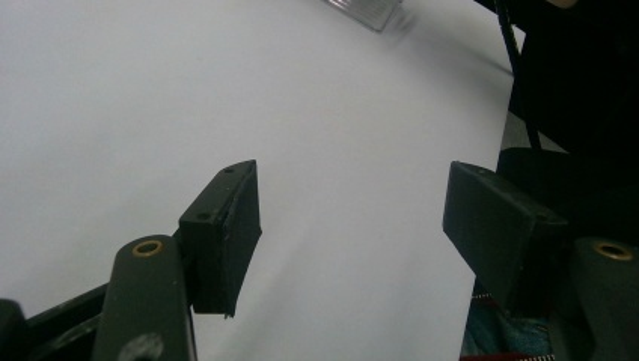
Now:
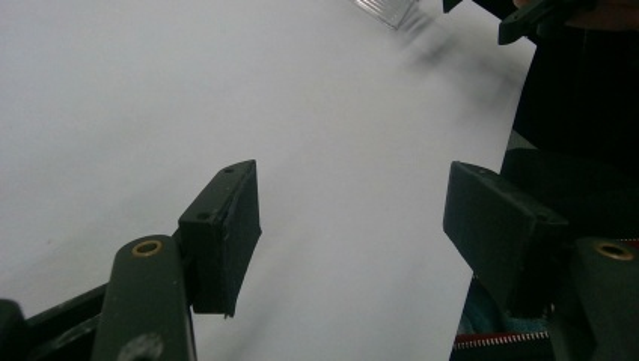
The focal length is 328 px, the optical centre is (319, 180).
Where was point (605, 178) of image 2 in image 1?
[600, 172]
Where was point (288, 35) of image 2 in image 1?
[270, 46]
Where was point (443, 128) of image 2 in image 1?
[435, 132]
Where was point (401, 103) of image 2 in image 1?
[391, 109]
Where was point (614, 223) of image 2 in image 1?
[611, 220]
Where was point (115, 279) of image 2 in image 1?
on the gripper
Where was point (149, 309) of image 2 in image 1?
on the gripper
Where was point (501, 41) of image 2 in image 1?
moved
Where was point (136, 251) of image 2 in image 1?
on the gripper
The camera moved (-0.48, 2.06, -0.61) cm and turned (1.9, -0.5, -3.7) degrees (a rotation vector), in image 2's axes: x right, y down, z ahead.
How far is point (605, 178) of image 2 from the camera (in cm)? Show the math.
In image 1: (600, 172)
Lens distortion: small
With the camera's turn undone = (600, 172) rotated by (-1.9, 0.5, 3.7) degrees = (605, 201)
Shift in y = 201 - 178 = 23 px
Pixels from centre = 201 - 180 = 21 px
Depth = (focal length × move down - pixels from centre × move ahead) / shift = (328 × 2.06 - 21 × (-0.61)) / 23 = (675.68 - (-12.81)) / 23 = 688.49 / 23 = 29.9 cm
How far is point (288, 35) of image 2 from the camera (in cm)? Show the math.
In image 1: (270, 46)
Lens distortion: small
With the camera's turn undone = (270, 46) rotated by (-1.9, 0.5, 3.7) degrees = (282, 56)
Shift in y = 56 - 35 = 21 px
Pixels from centre = 56 - 180 = -124 px
Depth = (focal length × move down - pixels from centre × move ahead) / shift = (328 × 2.06 - (-124) × (-0.61)) / 21 = (675.68 - 75.64) / 21 = 600.04 / 21 = 28.6 cm
